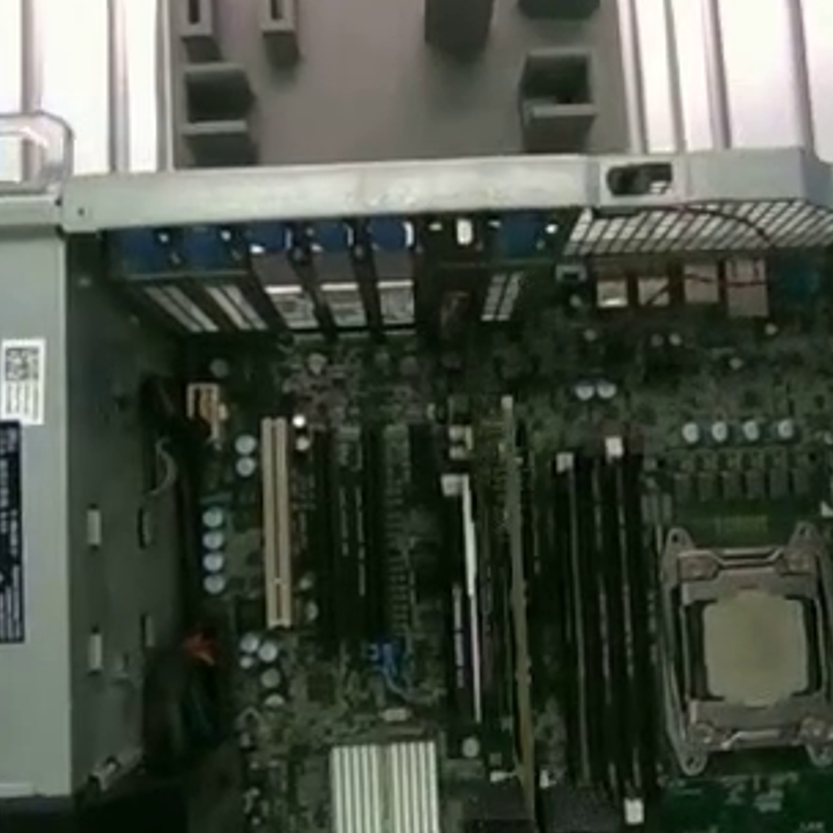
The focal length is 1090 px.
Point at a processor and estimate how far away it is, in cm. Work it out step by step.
Pixel: (757, 645)
Edge pixels: (750, 589), (761, 706)
Apparent span = √((761 − 750)² + (706 − 589)²) = 118 px
Real span ≈ 4.9 cm
Distance from the camera = focal length × real span / apparent span = 1090 × 4.9 / 118 = 45.3 cm
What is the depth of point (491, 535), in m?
0.462
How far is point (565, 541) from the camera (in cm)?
46.3
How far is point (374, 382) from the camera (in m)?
0.469
